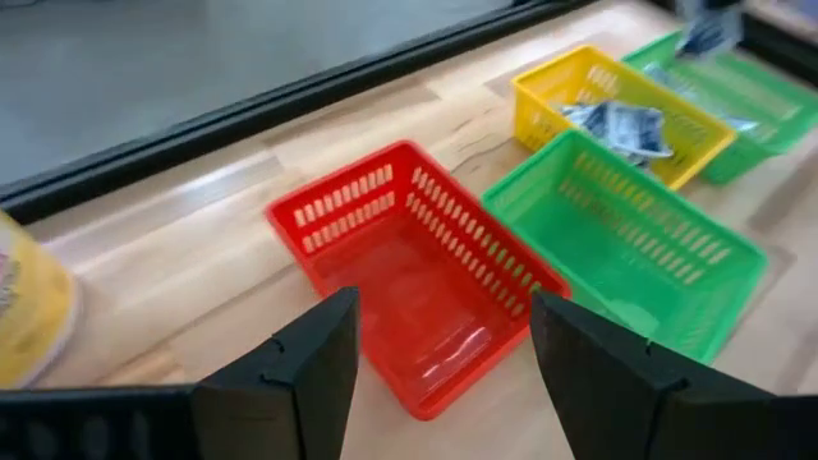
am I lined up on the red bin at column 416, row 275 to within 1.8 inches
Reply YES or NO.

NO.

From this vantage point, how far off is the red bin? Tell me briefly.

About 12.6 inches.

